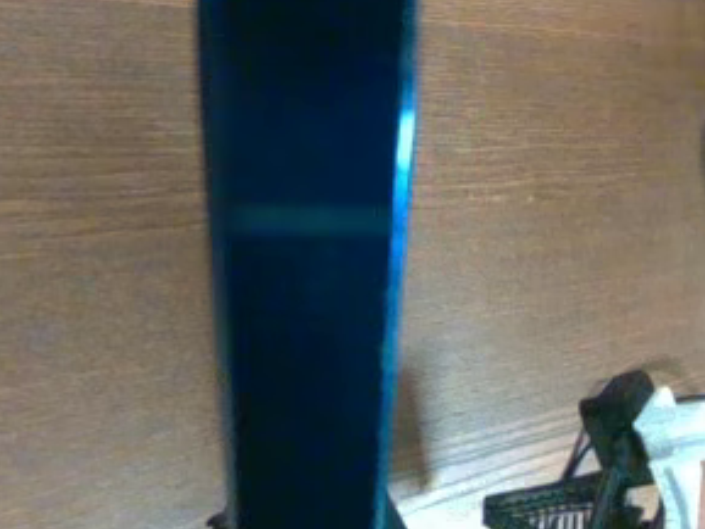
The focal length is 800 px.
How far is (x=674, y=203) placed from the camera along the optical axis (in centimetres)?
59.2

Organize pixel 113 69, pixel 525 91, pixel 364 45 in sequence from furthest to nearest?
pixel 525 91, pixel 113 69, pixel 364 45

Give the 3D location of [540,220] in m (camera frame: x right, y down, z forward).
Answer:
(0.119, -0.028, 0.505)

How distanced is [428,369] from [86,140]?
0.739 feet

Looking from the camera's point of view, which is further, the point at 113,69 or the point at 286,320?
the point at 113,69

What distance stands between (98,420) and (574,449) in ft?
1.062

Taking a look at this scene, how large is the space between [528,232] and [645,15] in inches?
7.84

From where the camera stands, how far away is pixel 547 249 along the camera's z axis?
509mm

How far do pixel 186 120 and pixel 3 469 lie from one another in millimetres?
168

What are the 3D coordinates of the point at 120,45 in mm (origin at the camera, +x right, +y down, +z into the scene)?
(-101, -96, 340)

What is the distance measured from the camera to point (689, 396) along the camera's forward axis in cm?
61.1

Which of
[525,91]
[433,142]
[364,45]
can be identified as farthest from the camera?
[525,91]

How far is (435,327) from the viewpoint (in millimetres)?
453

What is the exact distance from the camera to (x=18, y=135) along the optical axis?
0.316m

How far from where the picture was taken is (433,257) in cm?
45.2

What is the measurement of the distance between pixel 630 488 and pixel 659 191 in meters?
0.307

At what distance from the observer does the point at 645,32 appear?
0.567 metres

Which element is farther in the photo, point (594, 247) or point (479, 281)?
point (594, 247)

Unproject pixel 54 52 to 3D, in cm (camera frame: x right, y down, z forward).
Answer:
(-12.4, -8.8, 32.4)

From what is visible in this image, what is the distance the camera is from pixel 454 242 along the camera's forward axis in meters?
0.461

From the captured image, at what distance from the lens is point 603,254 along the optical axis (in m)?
0.543

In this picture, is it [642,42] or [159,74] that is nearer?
[159,74]

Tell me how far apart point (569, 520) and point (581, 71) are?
28.5cm
